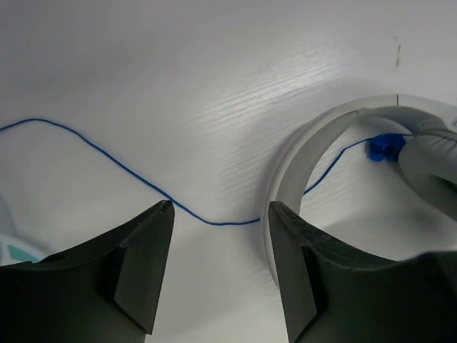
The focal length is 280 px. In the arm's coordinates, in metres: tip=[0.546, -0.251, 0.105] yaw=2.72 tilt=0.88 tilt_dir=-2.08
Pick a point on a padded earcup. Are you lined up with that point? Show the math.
Padded earcup: at (427, 160)
Where the gripper would land if lowered straight down: (213, 194)
Error right in the image ≈ 0.142 m
Error up in the image ≈ 0.025 m
Image right, in the arm's axes = (cos(yaw), sin(yaw)) = (cos(2.72), sin(2.72)) = (-0.912, 0.409)
Image up, in the arm's axes = (-sin(yaw), cos(yaw)) = (-0.409, -0.912)
Move = error right × image right + error up × image up = 0.142 × (-0.912, 0.409) + 0.025 × (-0.409, -0.912) = (-0.140, 0.035) m
Target = tip + move = (0.546, -0.251) + (-0.140, 0.035) = (0.406, -0.216) m
Distance to move = √((-0.140)² + 0.035²) = 0.144 m
Lined up (within 0.02 m)? 0.144 ≥ 0.02, so no
